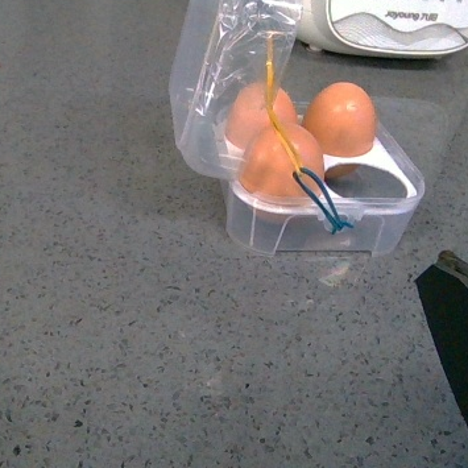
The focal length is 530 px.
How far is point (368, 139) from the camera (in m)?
0.285
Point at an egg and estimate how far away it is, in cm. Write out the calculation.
Pixel: (339, 117)
Edges: (321, 91), (366, 151)
Size in pixels = sqrt((366 - 321)^2 + (151 - 91)^2) = 75 px
Actual size ≈ 4.2 cm
Depth = focal length * actual size / size in pixels = 530 * 4.2 / 75 = 29.7 cm
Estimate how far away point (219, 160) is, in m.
0.244
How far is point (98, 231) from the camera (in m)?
0.275
